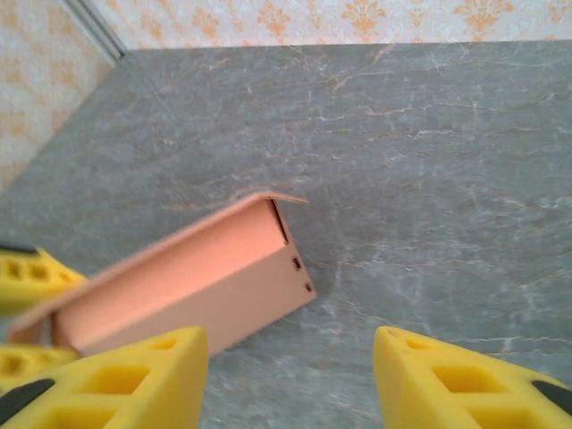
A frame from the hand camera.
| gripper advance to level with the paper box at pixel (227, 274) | 0.09 meters |
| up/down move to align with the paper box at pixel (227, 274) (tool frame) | down by 0.05 meters |
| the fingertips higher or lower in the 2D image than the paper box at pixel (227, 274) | lower |
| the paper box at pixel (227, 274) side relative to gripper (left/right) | left |
